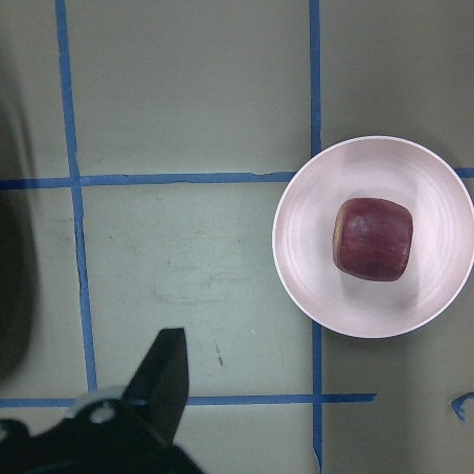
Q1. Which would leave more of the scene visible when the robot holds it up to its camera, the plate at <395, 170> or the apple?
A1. the apple

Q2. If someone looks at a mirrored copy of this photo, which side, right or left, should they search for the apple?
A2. left

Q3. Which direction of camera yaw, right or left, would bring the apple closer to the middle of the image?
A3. right

